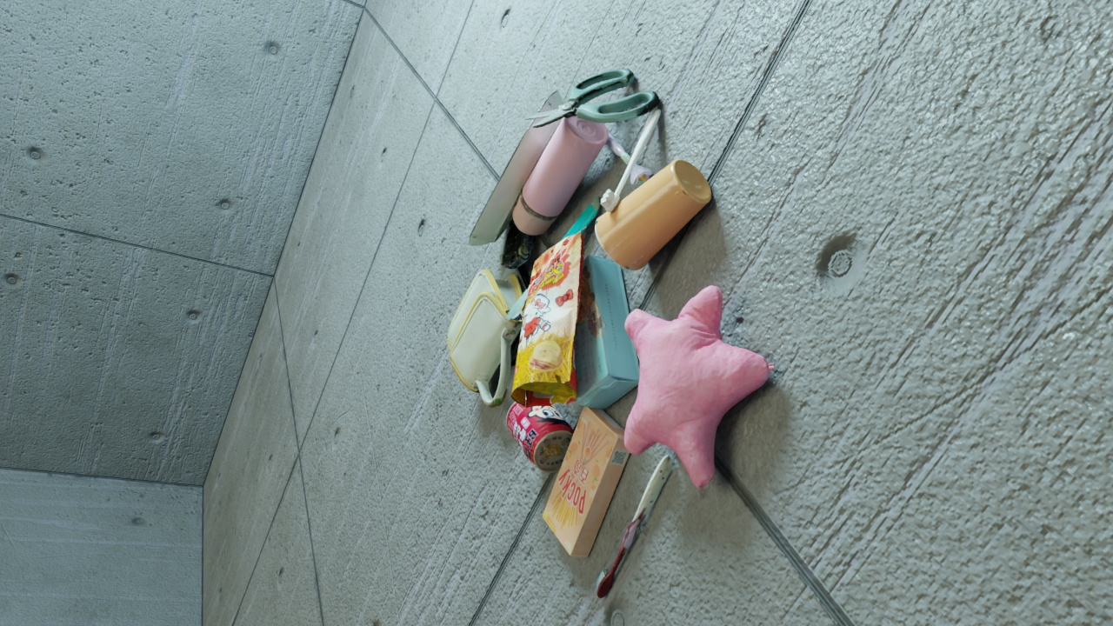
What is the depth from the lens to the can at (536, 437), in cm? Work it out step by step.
Opposite edges: (540, 405), (541, 470)
Real size parallel to the image plane ~ 8.3 cm
Size in the image = sqrt((541 - 540)**2 + (470 - 405)**2) = 65 px
Focal length ~ 800 px
Depth = focal length * real size / size in the image = 800 * 8.3 / 65 = 102.2 cm
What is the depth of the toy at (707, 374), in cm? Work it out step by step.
Opposite edges: (703, 288), (702, 488)
Real size parallel to the image plane ~ 19.6 cm
Size in the image = sqrt((703 - 702)**2 + (488 - 288)**2) = 200 px
Depth = focal length * real size / size in the image = 800 * 19.6 / 200 = 78.4 cm
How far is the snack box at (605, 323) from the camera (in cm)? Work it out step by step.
Opposite edges: (605, 258), (605, 409)
Real size parallel to the image plane ~ 18.2 cm
Size in the image = 409 - 258 = 151 px
Depth = focal length * real size / size in the image = 800 * 18.2 / 151 = 96.4 cm
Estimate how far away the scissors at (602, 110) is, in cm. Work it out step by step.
Opposite edges: (527, 118), (658, 96)
Real size parallel to the image plane ~ 16.8 cm
Size in the image = sqrt((658 - 527)**2 + (118 - 96)**2) = 133 px
Depth = focal length * real size / size in the image = 800 * 16.8 / 133 = 101.1 cm
